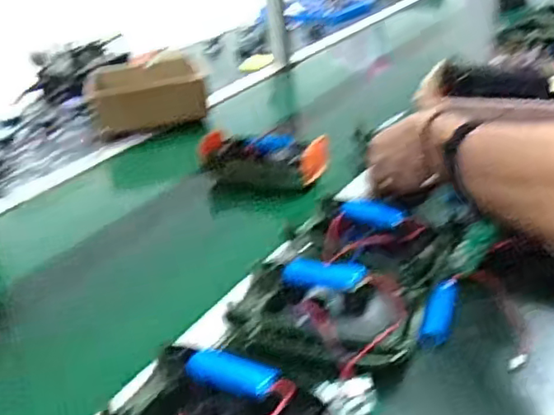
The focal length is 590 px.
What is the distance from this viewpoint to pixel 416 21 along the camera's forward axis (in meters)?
2.217

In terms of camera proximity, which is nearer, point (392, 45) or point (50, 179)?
point (50, 179)

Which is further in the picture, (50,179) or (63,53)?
(63,53)

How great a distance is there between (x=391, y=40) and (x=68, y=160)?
62.92 inches

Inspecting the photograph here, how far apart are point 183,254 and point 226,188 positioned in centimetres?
11.0

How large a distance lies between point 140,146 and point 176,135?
0.072 m

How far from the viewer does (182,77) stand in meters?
1.169

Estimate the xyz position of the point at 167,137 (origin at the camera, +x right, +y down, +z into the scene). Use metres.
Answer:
(-0.194, -0.125, 1.042)

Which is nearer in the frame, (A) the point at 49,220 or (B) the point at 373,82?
(A) the point at 49,220

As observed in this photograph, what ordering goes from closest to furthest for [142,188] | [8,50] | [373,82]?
[142,188], [8,50], [373,82]

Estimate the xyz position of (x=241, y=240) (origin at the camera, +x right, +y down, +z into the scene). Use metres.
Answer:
(-0.049, 0.046, 0.822)

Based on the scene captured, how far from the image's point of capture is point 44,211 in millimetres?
898

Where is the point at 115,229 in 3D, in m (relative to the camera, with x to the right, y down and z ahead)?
(-0.222, 0.030, 0.804)

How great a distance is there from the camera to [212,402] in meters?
0.407

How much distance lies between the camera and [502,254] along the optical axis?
531 millimetres

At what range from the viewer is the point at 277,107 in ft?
4.254

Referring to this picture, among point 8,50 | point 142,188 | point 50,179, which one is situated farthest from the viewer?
point 8,50

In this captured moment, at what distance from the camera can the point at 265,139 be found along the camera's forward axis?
2.667 feet

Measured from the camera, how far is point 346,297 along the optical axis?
510 millimetres

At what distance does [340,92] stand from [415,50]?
1030 mm

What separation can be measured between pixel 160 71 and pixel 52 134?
0.247 meters

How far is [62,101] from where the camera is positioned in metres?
1.136

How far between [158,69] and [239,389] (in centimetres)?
86.4
